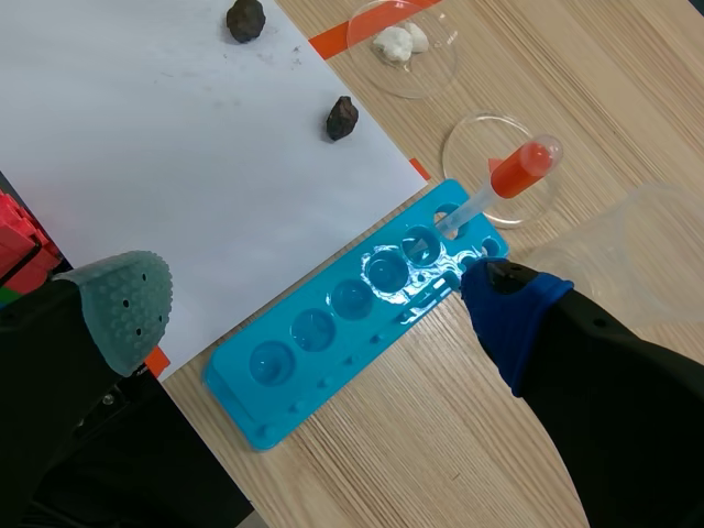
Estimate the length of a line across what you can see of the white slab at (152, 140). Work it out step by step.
Real size ~ 21.4 cm
Edge pixels: (43, 223), (298, 30)
Size in the image = sqrt((298 - 43)**2 + (223 - 30)**2) = 320 px
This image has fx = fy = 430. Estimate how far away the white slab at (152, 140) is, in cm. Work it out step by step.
Depth = focal length * real size / size in the image = 430 * 21.4 / 320 = 28.8 cm
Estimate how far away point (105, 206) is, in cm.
25.2
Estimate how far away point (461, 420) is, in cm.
27.1
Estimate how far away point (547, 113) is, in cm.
35.3
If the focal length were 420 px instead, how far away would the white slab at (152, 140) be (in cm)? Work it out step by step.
Depth = focal length * real size / size in the image = 420 * 21.4 / 320 = 28.1 cm
